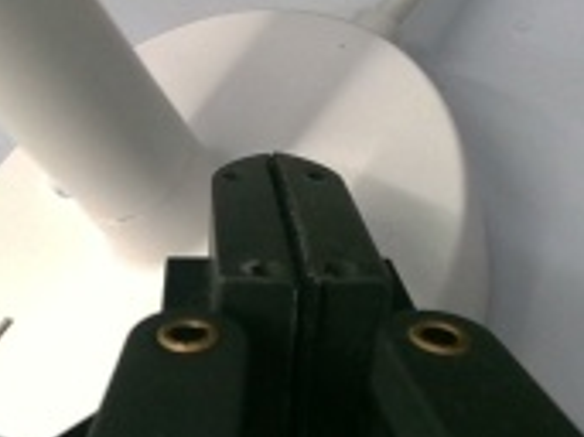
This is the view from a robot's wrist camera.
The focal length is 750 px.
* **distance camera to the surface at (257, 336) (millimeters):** 74
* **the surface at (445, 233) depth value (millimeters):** 114
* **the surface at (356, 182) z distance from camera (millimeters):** 124
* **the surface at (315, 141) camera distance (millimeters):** 131
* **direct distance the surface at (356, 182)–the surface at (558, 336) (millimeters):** 43
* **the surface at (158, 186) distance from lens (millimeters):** 113
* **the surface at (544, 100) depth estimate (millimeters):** 156
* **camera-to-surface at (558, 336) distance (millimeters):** 132
